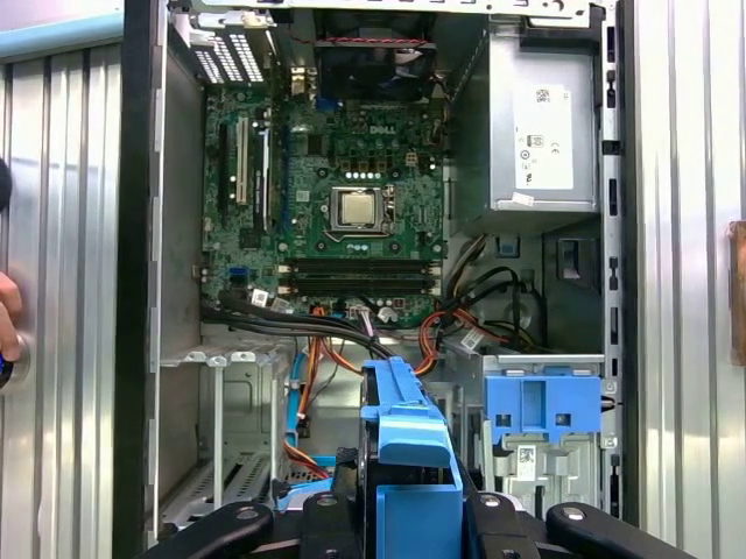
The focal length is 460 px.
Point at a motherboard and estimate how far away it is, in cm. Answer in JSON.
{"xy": [324, 191], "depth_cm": 46.8}
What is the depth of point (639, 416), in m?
0.318
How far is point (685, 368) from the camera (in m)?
0.497
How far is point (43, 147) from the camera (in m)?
0.478
